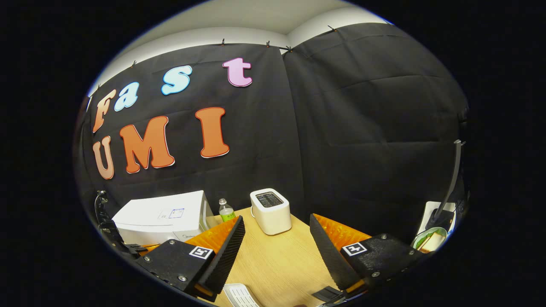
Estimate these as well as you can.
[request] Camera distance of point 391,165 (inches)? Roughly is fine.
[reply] 19 inches
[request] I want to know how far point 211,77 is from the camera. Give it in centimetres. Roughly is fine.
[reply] 64 centimetres
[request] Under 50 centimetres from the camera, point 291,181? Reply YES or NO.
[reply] NO
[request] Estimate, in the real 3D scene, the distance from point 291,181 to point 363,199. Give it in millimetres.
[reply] 526 millimetres
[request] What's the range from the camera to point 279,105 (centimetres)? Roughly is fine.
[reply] 88 centimetres
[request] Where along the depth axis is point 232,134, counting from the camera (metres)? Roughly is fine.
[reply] 0.76 metres
